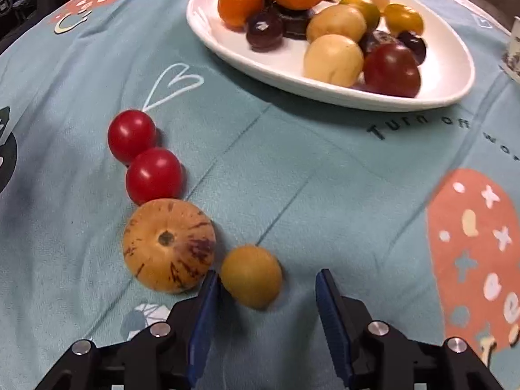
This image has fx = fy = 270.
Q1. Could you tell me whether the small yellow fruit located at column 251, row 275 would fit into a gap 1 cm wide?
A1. No.

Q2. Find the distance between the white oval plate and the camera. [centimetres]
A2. 17.9

